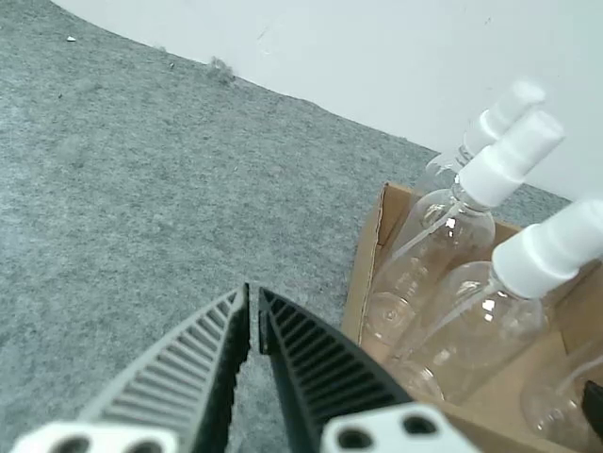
the depth at the point at (377,382)? 8.9 centimeters
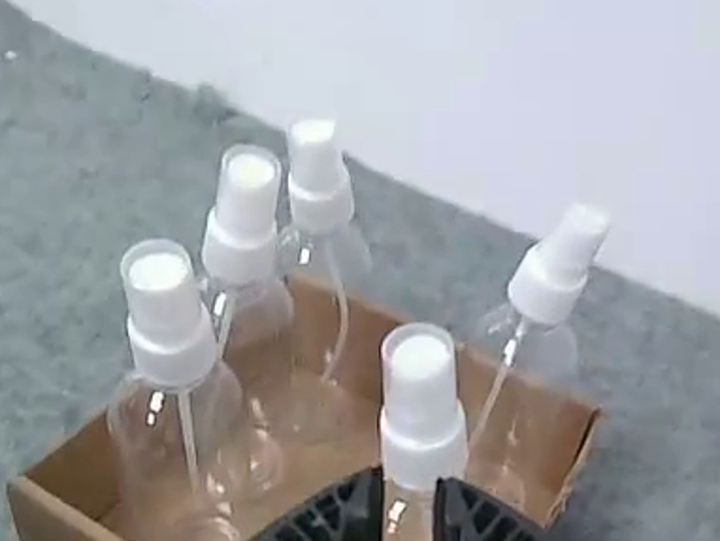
the depth at the point at (692,104)? 49.8 centimeters
